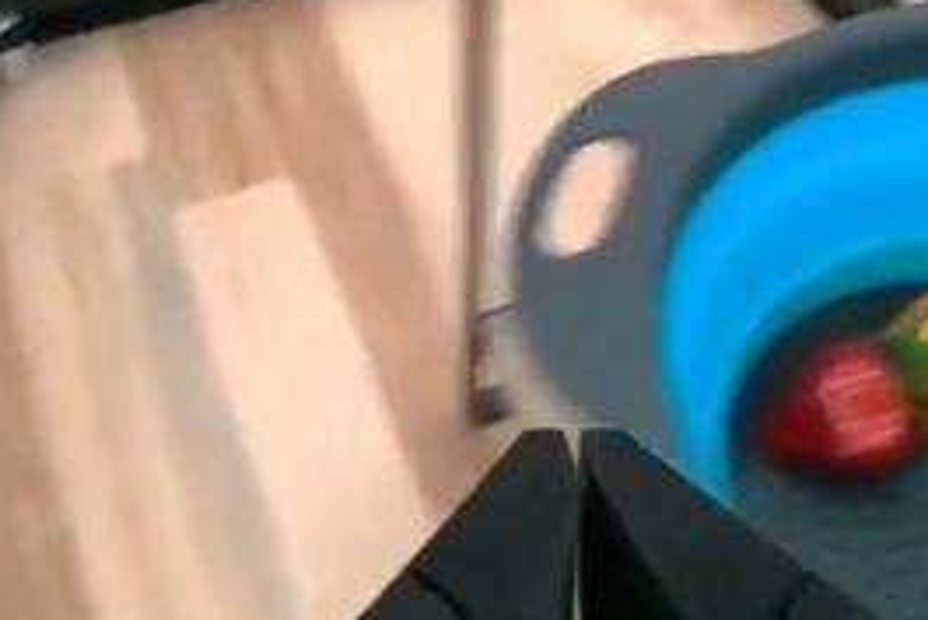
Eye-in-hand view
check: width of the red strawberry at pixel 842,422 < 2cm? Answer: no
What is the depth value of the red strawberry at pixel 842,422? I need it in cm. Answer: 26.8cm
